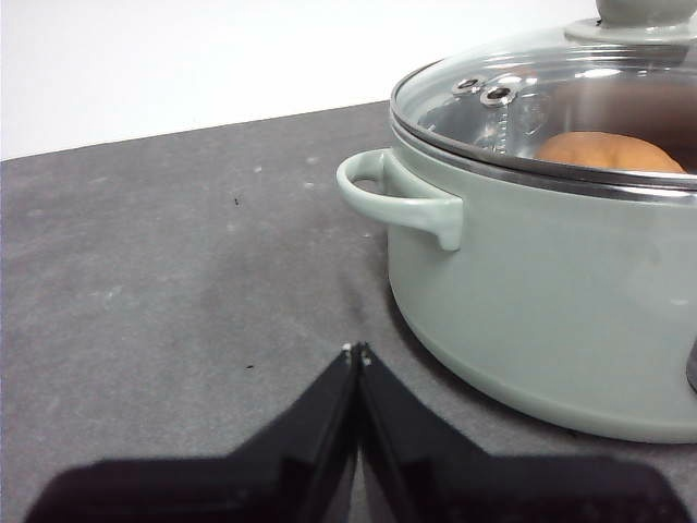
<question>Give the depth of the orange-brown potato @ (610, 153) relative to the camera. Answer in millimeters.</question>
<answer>~276 mm</answer>
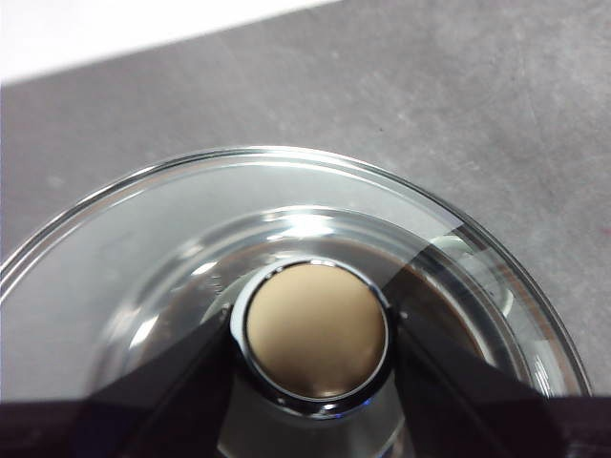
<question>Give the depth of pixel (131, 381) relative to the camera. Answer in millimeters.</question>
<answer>~87 mm</answer>
